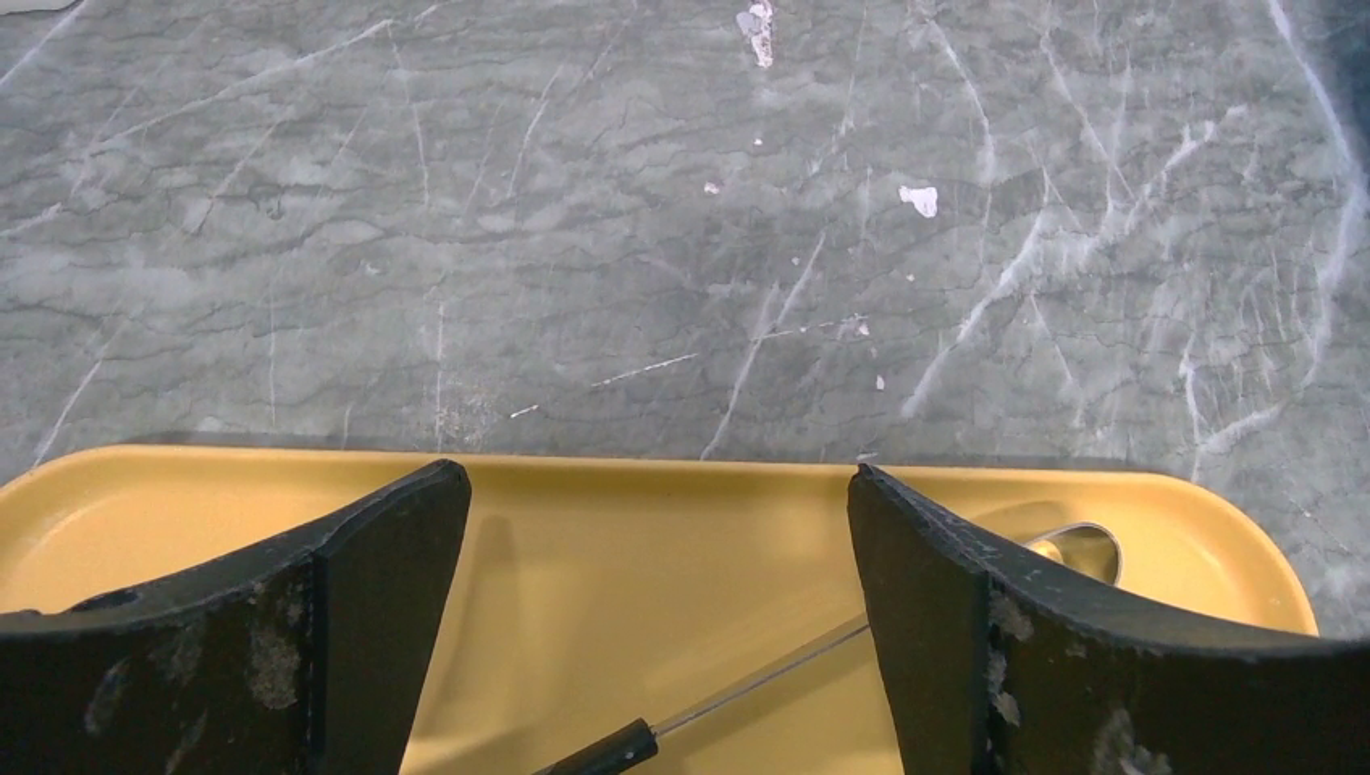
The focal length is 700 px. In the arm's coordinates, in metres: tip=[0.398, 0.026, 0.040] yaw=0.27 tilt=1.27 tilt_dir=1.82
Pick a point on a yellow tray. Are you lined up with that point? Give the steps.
Yellow tray: pixel (653, 573)
Where the gripper would land if lowered straight down: (652, 496)
Error right in the image ≈ 0.001 m
Error up in the image ≈ -0.018 m
Image right, in the arm's axes = (cos(yaw), sin(yaw)) = (cos(0.27), sin(0.27)) = (0.964, 0.267)
Image up, in the arm's axes = (-sin(yaw), cos(yaw)) = (-0.267, 0.964)
Move = error right · image right + error up · image up = 0.001 · (0.964, 0.267) + (-0.018) · (-0.267, 0.964) = (0.006, -0.017) m
New position = tip + move = (0.398, 0.026) + (0.006, -0.017) = (0.404, 0.009) m
Distance to move = √(0.006² + (-0.017)²) = 0.018 m
Lined up (within 0.02 m)? 0.018 < 0.02, so yes
